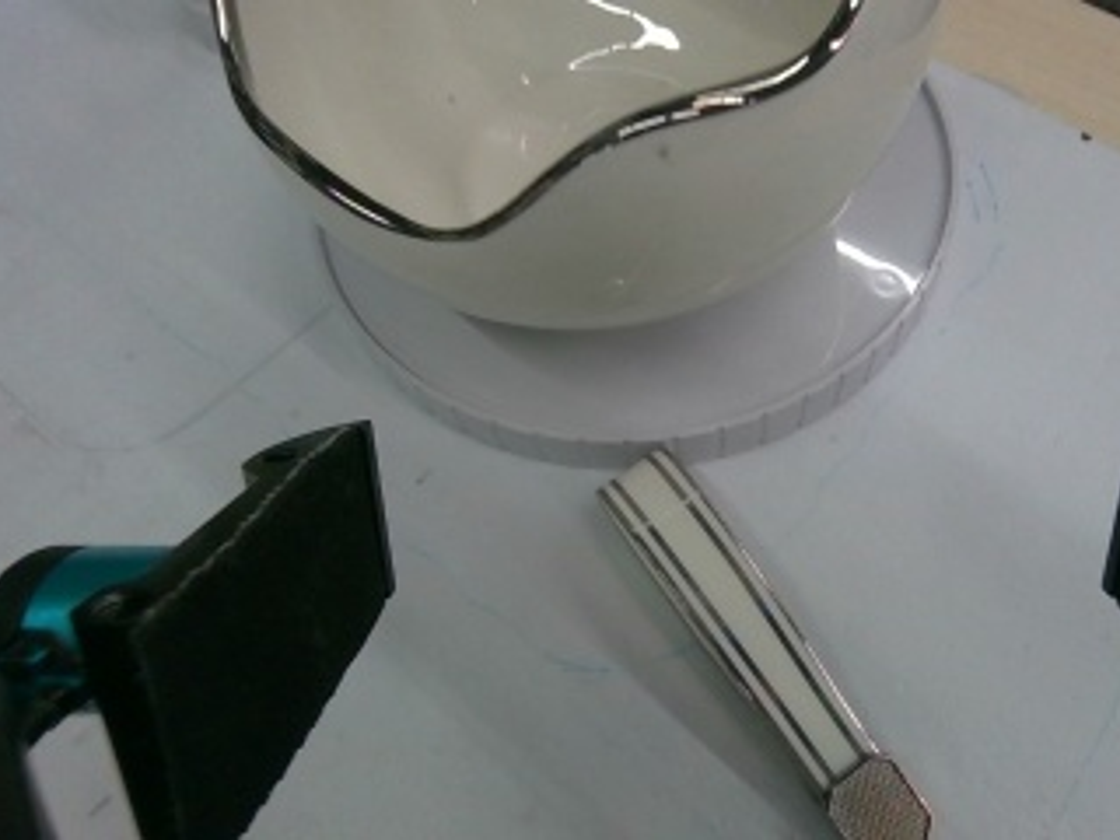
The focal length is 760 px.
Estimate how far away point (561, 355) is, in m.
0.17
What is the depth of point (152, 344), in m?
0.20
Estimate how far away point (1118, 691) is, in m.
0.15
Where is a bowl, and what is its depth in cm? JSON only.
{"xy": [579, 159], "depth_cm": 10.3}
